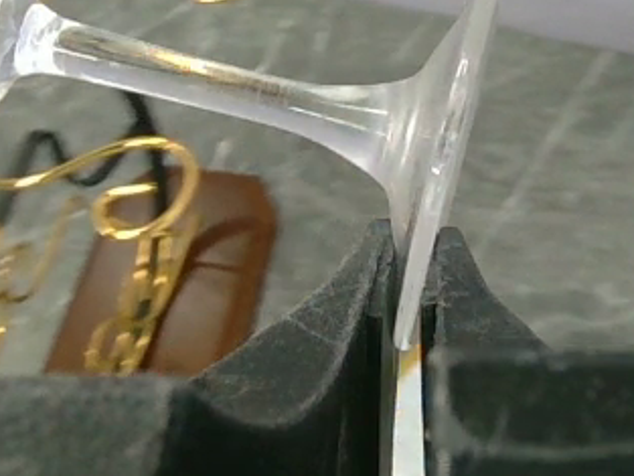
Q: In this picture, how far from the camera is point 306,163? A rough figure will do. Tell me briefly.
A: Depth: 629 mm.
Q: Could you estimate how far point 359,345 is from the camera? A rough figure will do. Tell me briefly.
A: Looks like 89 mm.
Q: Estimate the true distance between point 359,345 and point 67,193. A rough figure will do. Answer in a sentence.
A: It comes to 620 mm.
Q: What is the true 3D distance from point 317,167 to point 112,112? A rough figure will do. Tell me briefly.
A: About 190 mm, straight-line.
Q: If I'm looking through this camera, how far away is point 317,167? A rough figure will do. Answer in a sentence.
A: It's about 625 mm away.
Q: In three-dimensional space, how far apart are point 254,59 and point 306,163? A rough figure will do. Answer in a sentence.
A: I'd say 114 mm.
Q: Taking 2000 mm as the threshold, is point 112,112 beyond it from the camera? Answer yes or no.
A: no
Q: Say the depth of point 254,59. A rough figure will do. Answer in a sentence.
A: I'd say 679 mm.
